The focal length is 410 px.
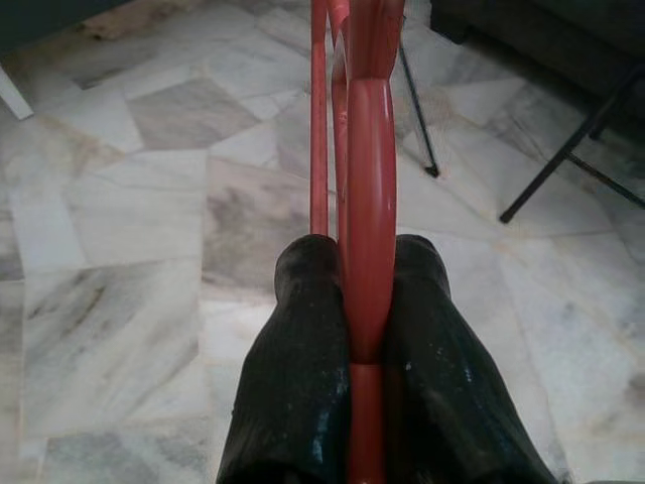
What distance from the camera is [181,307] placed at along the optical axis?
0.72 m

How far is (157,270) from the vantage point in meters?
0.76

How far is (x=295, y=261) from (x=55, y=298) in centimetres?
80.9

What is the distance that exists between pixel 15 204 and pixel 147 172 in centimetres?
27.0

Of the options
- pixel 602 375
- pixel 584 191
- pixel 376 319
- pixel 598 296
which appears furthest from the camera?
pixel 584 191

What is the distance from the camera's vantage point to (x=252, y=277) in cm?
76.0

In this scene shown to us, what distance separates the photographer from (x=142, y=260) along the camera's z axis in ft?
2.52

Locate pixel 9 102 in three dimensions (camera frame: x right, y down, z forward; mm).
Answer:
(-696, -317, 877)

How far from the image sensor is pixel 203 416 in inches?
24.91

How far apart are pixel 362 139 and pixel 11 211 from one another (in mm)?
990

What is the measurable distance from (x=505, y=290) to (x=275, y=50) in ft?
2.80

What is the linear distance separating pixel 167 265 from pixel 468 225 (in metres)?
0.61

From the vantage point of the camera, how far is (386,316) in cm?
6.9

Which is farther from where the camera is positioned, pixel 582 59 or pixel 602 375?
pixel 582 59

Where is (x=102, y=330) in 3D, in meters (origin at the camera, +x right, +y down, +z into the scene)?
(-0.388, 0.148, 0.697)

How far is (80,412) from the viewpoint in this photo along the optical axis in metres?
0.63

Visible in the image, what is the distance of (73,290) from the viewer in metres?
0.73

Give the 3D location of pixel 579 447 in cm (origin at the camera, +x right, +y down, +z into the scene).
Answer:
(40.6, 32.0, 63.4)

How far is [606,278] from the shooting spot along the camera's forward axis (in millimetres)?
808

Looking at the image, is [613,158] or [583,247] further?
[613,158]

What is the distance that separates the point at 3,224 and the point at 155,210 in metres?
0.30

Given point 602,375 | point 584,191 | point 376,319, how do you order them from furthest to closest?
point 584,191
point 602,375
point 376,319

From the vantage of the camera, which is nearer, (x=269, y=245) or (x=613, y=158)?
(x=269, y=245)
